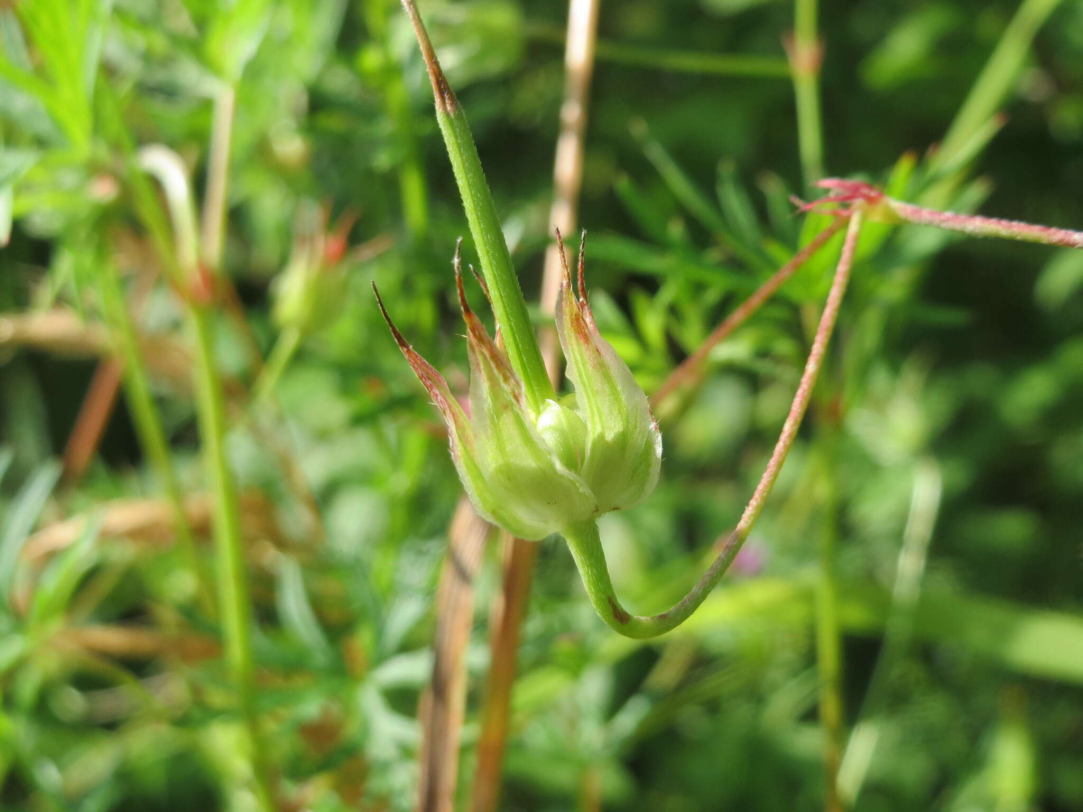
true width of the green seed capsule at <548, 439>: 0.4 inches
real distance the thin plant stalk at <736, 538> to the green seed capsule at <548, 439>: 0.4 inches
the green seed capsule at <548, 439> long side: 0.6 inches
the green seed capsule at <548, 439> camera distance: 2.6 inches
